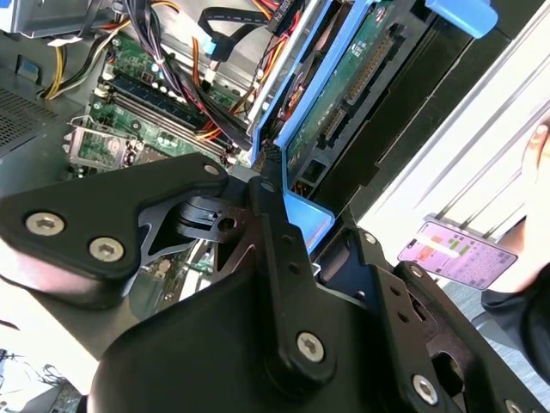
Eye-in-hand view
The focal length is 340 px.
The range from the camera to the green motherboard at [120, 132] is 0.38 meters.
